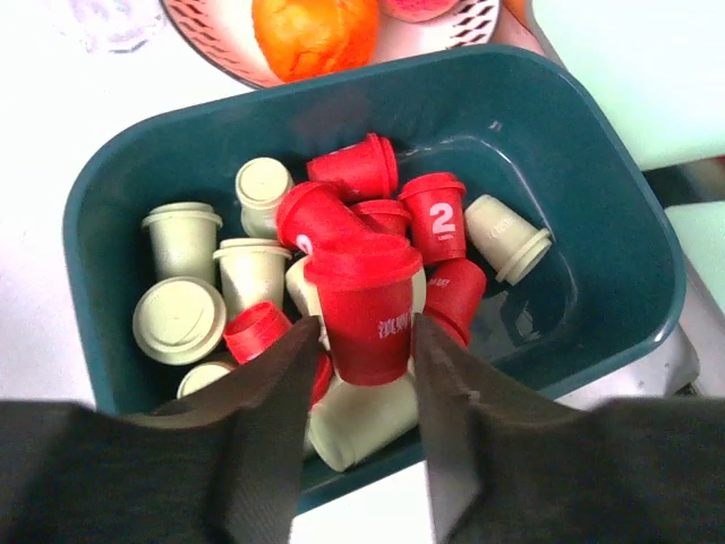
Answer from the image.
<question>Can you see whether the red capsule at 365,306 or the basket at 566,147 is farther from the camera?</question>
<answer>the basket</answer>
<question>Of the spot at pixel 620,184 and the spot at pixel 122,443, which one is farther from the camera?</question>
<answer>the spot at pixel 620,184</answer>
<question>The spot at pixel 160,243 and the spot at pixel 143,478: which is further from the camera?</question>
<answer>the spot at pixel 160,243</answer>
